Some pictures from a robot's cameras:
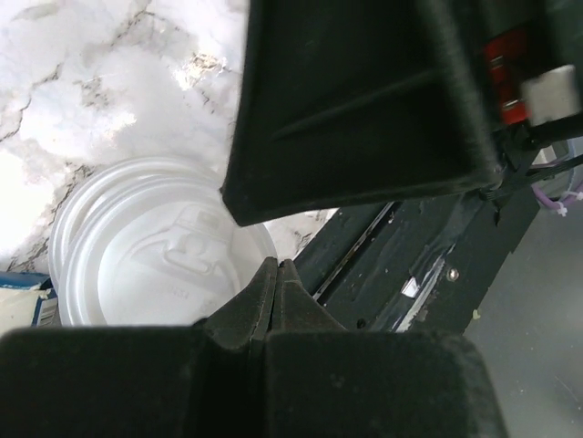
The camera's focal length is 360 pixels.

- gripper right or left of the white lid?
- right
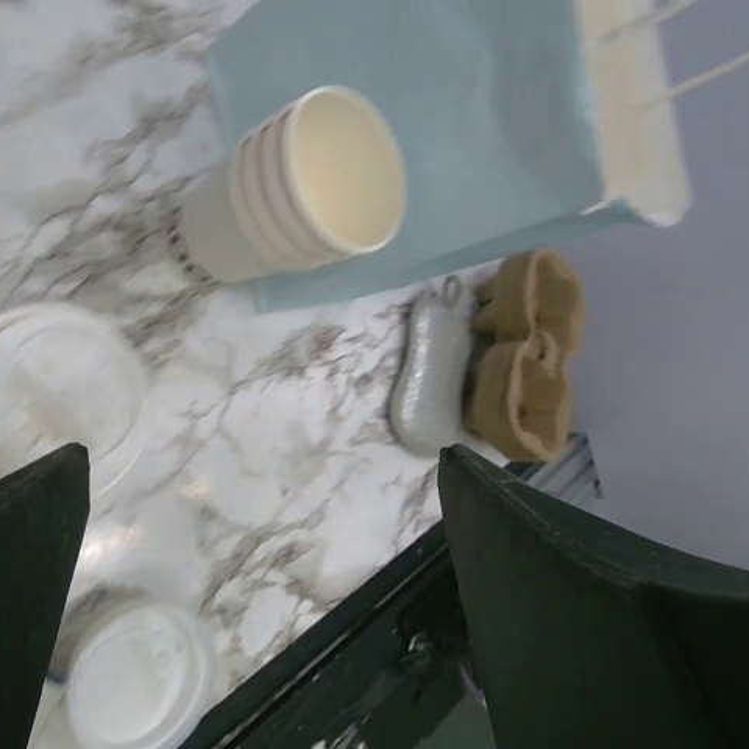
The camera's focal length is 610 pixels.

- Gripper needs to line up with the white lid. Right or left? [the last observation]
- left
